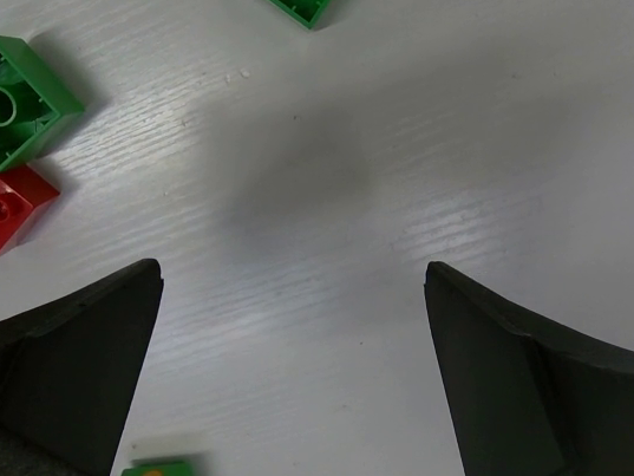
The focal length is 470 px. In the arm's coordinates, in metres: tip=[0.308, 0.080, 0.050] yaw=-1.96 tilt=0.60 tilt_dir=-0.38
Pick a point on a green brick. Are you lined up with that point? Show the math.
Green brick: pixel (4, 100)
Spot straight below the gripper: (296, 233)
Offset right in the image: about -0.098 m
Offset up in the image: about 0.053 m
Image right, in the arm's axes = (cos(yaw), sin(yaw)) = (cos(-1.96), sin(-1.96)) = (-0.379, -0.925)
Image up, in the arm's axes = (-sin(yaw), cos(yaw)) = (0.925, -0.379)
Move = offset right * image right + offset up * image up = -0.098 * (-0.379, -0.925) + 0.053 * (0.925, -0.379) = (0.086, 0.071) m
Target = tip + move = (0.308, 0.080) + (0.086, 0.071) = (0.394, 0.151) m
Distance to move = sqrt(0.086^2 + 0.071^2) = 0.112 m
Lined up (within 0.02 m)? 0.112 >= 0.02, so no
